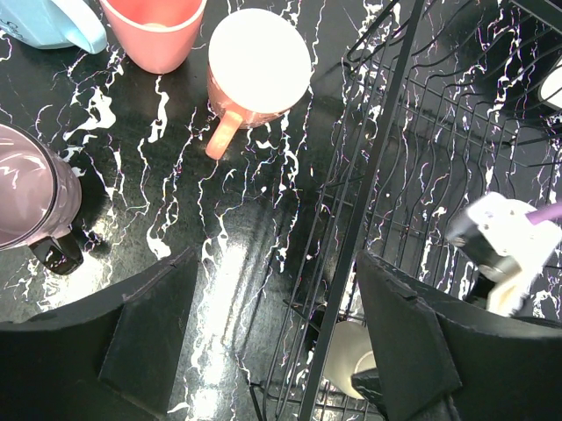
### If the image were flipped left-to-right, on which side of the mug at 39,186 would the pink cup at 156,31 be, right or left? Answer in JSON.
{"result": "left"}

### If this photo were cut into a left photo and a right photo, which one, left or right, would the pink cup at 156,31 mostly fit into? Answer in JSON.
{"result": "left"}

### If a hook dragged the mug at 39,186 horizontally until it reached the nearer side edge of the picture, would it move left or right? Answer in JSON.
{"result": "left"}

